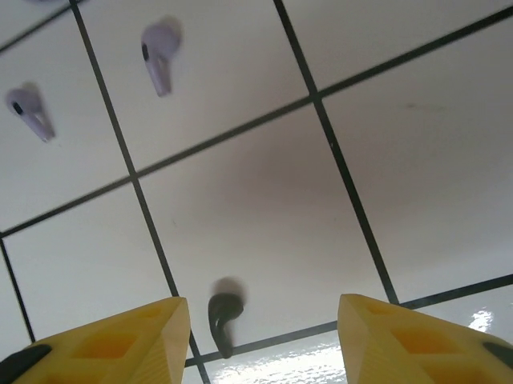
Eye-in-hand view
<question>When laying out callouts, which side of the lilac earbud @ (157, 54), right or left, is nearer the gripper?</question>
<answer>Right</answer>
<question>Would the lilac earbud @ (157, 54) survive a crop that discards everything to the left of the gripper?</question>
<answer>No</answer>
